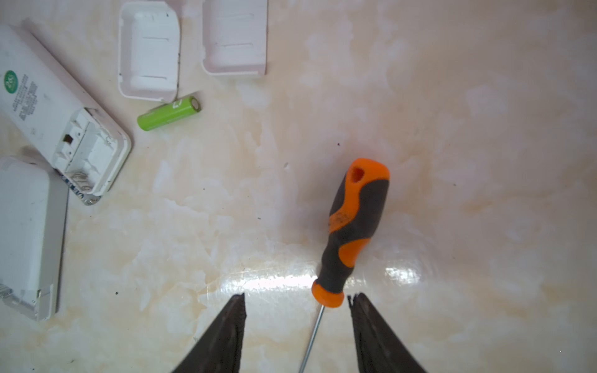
> Seen from the reverse side of a transparent slide of this photo, which side of the open remote @ column 48, row 107 is the green battery @ column 168, row 113 on: left or right?
(a) left
(b) right
a
> Someone sees this photo reflected in a mirror. Which half, left or right, should they look at to find the open remote @ column 48, row 107?
(a) left
(b) right
b
> If the camera may only move in a straight line, which of the open remote @ column 48, row 107 or the screwdriver @ column 355, row 219 is the longer trip to bump?
(a) the screwdriver
(b) the open remote
b
> To approach the screwdriver @ column 355, row 219 from the side away from the green battery @ column 168, row 113, do I come in from the left or right, in the camera view?
(a) right
(b) left
a
